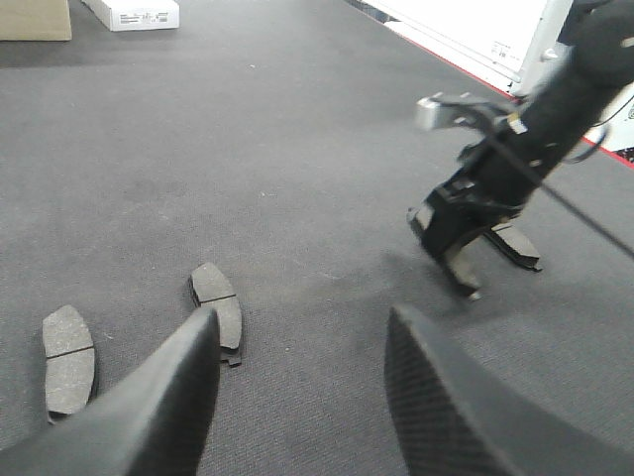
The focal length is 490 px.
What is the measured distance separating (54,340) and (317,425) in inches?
8.14

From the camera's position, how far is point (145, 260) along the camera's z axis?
46.9 centimetres

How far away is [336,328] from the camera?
1.432 ft

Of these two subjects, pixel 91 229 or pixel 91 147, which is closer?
pixel 91 229

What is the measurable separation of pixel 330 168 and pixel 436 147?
7.74 inches

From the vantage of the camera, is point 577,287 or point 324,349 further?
point 577,287

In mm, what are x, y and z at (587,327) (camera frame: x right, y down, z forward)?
(281, 110, 486)

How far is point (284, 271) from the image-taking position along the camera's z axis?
1.593ft

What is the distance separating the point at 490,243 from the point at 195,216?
1.115 feet

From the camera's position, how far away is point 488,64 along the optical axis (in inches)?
41.20

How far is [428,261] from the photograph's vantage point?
0.529 metres

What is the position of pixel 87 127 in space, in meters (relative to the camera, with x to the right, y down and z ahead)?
(-0.285, -0.118, 0.651)

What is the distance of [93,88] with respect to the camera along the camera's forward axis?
0.745 m

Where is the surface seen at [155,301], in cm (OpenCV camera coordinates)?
(-13.0, 7.5, 43.0)

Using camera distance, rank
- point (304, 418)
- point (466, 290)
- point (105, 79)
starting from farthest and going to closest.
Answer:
1. point (105, 79)
2. point (466, 290)
3. point (304, 418)

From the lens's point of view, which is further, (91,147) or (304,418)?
(91,147)

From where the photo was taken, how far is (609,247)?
0.599m

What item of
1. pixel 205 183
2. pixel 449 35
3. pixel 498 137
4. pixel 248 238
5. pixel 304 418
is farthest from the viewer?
pixel 449 35

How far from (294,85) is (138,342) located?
1.941 feet

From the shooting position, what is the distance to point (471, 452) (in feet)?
0.236

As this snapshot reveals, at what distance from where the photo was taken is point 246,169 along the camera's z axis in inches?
24.61

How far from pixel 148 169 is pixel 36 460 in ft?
1.780

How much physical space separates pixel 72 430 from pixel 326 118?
0.730 m
